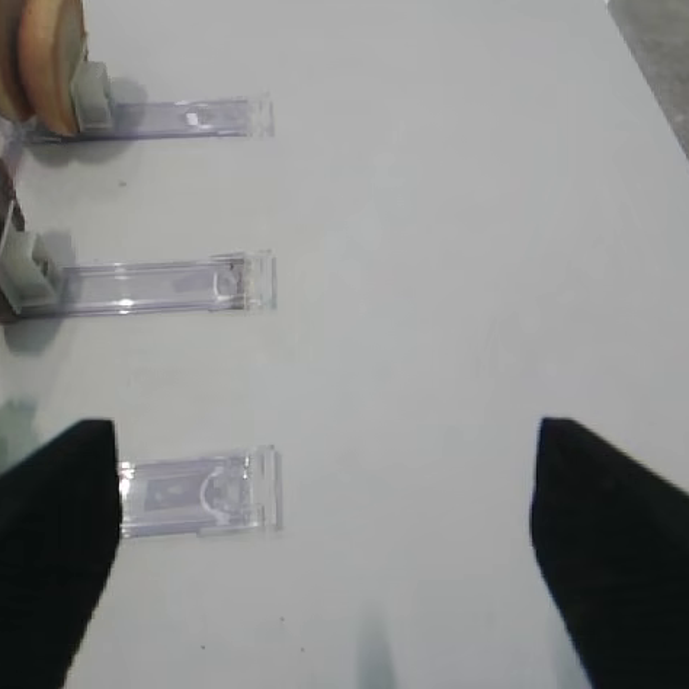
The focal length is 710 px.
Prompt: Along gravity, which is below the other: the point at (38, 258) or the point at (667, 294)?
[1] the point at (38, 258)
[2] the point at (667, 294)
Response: 2

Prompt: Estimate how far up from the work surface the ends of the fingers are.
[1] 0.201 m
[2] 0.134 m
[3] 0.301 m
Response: 1

